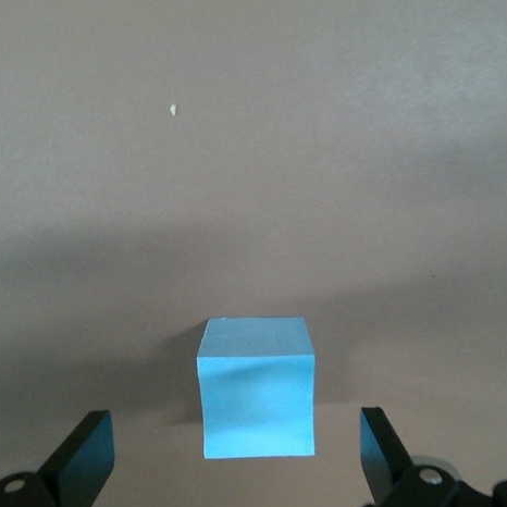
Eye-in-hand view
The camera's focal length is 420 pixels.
For my lab report, what is the width of the blue block (centimeters)? Round it.
6 centimeters

Range to the blue block (centimeters)? Round it.
21 centimeters

how long the blue block is (centimeters)? Round it.
8 centimeters

